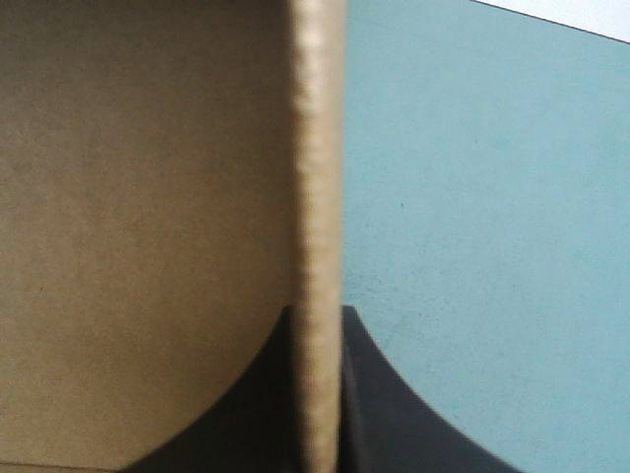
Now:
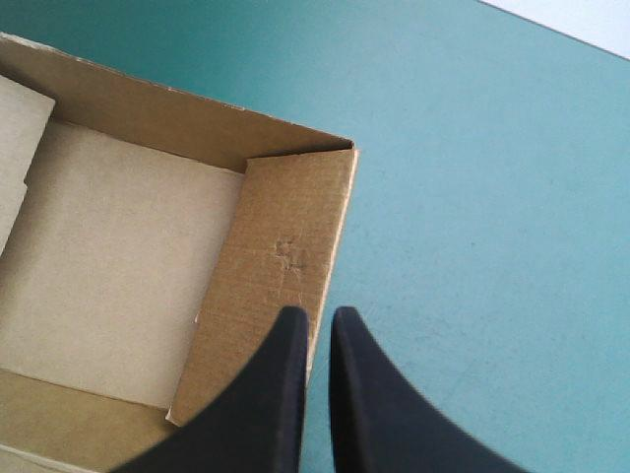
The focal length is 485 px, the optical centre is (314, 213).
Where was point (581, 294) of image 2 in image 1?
[510, 244]
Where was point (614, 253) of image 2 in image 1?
[542, 204]
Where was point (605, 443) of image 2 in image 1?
[542, 386]
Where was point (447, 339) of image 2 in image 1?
[380, 295]
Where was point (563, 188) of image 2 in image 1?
[489, 147]
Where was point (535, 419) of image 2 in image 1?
[468, 365]
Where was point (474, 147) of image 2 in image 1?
[401, 115]
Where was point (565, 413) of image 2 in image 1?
[499, 358]
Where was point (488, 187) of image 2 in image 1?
[416, 151]
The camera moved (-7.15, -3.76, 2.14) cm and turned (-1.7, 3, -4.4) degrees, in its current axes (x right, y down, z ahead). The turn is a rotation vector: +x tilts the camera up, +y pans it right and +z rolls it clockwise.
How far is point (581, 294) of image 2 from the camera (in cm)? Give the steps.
In image 1: (510, 244)
Lens distortion: small
With the camera's turn undone = (510, 244) rotated by (1.7, -3, 4.4) degrees = (478, 243)
Shift in x = 478 - 581 = -103 px
Pixels from centre = 478 - 314 = 164 px
Depth = (focal length * move right - pixels from centre * move ahead) / shift = (485 * (-7.15) - 164 * 2.14) / (-103) = (-3467.75 - 350.96) / (-103) = -3818.71 / (-103) = 37.1 cm
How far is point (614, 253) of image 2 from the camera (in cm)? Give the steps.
In image 1: (542, 204)
Lens distortion: small
With the camera's turn undone = (542, 204) rotated by (1.7, -3, 4.4) degrees = (512, 206)
Shift in x = 512 - 614 = -102 px
Pixels from centre = 512 - 314 = 198 px
Depth = (focal length * move right - pixels from centre * move ahead) / shift = (485 * (-7.15) - 198 * 2.14) / (-102) = (-3467.75 - 423.72) / (-102) = -3891.47 / (-102) = 38.2 cm
